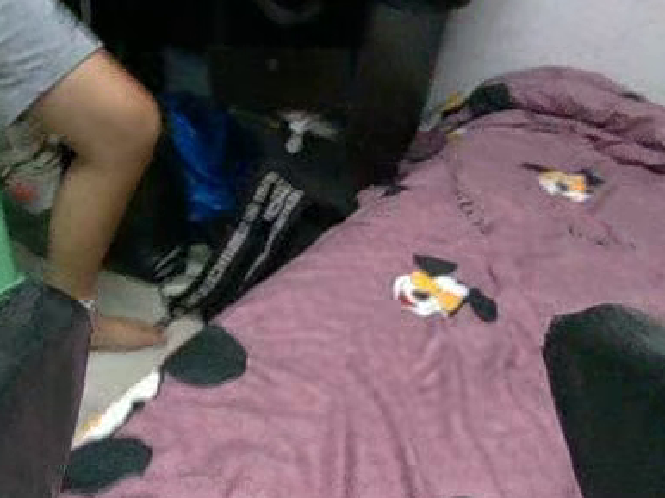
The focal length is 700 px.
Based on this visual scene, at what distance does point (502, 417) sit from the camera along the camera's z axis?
2.103ft

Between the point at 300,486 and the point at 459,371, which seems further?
the point at 459,371

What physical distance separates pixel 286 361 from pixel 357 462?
14.0 centimetres

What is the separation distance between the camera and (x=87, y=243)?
1082mm

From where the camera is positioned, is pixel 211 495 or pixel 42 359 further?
pixel 211 495

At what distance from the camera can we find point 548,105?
52.75 inches

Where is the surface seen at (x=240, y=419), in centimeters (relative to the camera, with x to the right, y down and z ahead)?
(-7.7, 14.3, 57.7)

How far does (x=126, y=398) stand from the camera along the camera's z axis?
1.972 ft

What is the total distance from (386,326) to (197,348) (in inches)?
8.13

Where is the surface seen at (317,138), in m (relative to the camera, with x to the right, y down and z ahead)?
(-0.029, -0.194, 1.266)

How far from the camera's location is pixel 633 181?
122.6cm

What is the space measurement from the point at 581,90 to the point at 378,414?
0.918 metres

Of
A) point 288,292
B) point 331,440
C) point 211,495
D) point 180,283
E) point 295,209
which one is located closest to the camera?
point 211,495

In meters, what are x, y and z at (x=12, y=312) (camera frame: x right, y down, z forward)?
(-0.037, 0.007, 0.078)

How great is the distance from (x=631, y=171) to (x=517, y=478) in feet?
2.729

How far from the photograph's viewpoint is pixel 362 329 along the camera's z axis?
73.7cm

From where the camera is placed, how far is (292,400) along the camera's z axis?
2.002 feet

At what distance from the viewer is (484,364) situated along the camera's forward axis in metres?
0.717

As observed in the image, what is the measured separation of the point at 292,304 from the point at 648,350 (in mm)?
679

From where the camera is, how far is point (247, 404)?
0.597 metres

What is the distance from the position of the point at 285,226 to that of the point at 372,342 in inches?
21.06

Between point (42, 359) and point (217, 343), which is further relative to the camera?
point (217, 343)

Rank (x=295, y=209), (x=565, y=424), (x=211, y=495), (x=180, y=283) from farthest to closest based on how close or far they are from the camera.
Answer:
(x=180, y=283), (x=295, y=209), (x=211, y=495), (x=565, y=424)
